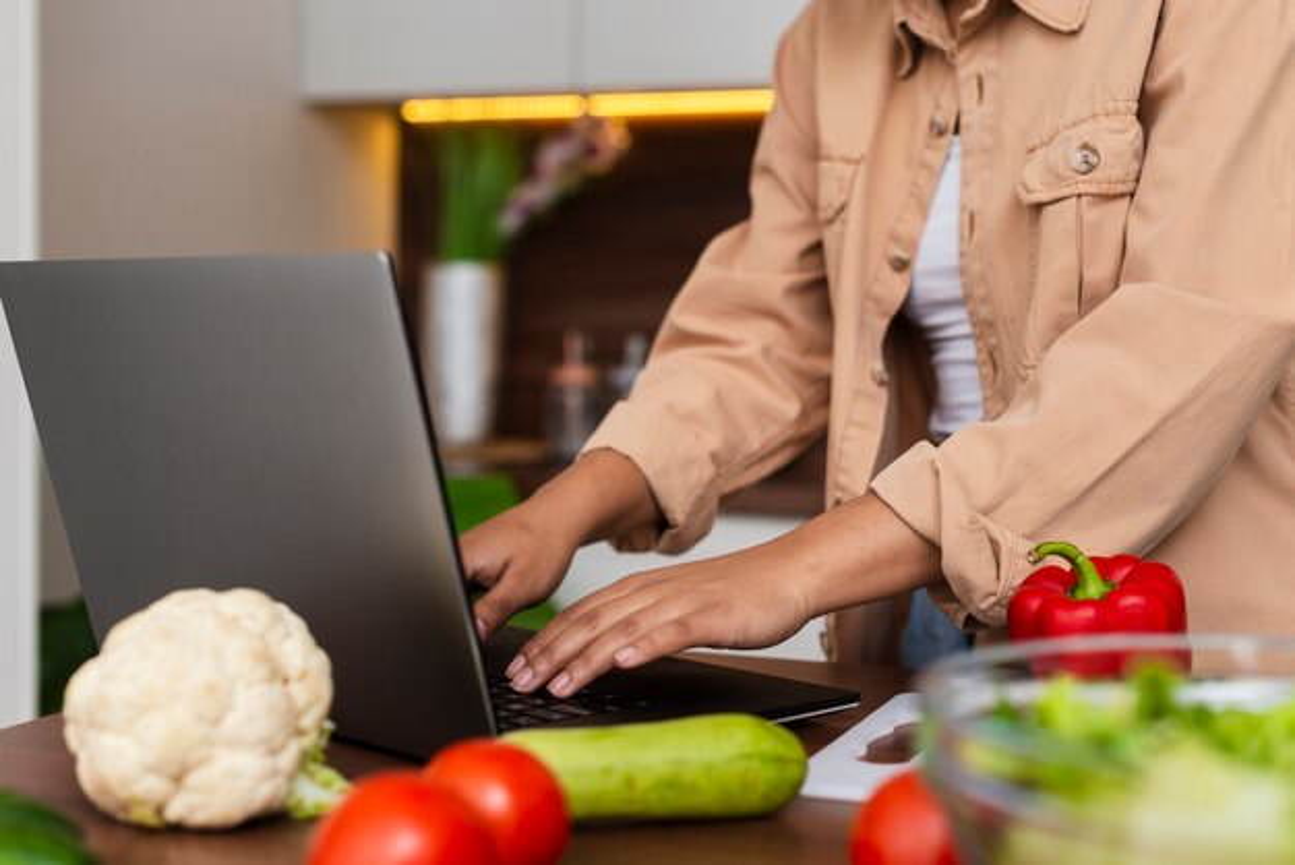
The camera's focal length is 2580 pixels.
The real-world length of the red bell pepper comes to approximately 0.10 metres.
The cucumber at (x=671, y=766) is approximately 0.05 metres in width.
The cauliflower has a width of 0.12 metres.
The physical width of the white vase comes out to 0.11 metres.
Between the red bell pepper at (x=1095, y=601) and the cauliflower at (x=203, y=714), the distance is 0.53 metres.
